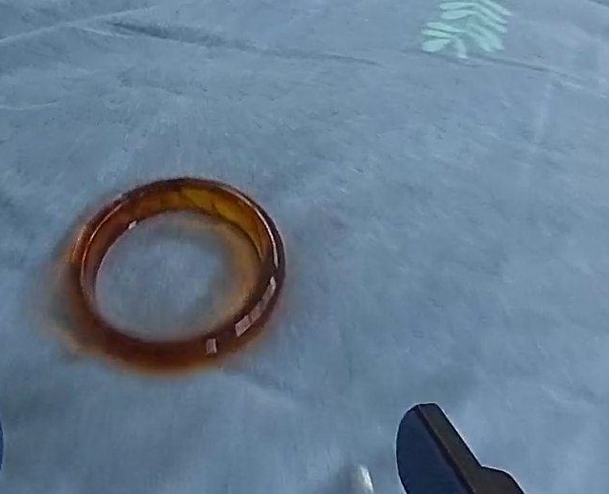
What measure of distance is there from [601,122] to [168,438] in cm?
25.5

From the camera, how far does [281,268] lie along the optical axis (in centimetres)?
20.5

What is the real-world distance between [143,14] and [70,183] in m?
0.131

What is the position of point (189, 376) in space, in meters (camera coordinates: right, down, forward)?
(-0.036, 0.042, 0.182)

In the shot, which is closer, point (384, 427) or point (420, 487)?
point (420, 487)

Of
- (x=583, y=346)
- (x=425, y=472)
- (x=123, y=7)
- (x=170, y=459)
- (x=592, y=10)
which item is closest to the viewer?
(x=425, y=472)

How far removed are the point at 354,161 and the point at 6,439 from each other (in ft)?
0.559

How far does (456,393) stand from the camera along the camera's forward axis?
18.1 cm

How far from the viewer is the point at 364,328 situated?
7.68 inches

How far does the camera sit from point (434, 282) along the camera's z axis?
208mm

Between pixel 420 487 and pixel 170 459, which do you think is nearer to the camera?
pixel 420 487

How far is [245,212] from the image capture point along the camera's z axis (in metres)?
0.215

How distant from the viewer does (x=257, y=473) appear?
16.3 cm

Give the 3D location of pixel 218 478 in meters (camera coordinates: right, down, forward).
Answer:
(-0.024, 0.068, 0.162)

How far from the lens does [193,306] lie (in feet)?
0.653

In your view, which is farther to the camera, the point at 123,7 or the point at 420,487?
the point at 123,7

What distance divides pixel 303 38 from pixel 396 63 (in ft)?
0.165

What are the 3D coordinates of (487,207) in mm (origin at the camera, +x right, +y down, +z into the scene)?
(75, -16, 231)

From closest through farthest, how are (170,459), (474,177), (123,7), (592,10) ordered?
(170,459)
(474,177)
(123,7)
(592,10)

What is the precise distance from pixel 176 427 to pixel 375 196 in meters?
0.117

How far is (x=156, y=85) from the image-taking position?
0.264m

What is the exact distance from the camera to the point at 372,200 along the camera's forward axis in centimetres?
22.9

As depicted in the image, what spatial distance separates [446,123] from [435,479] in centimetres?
19.6
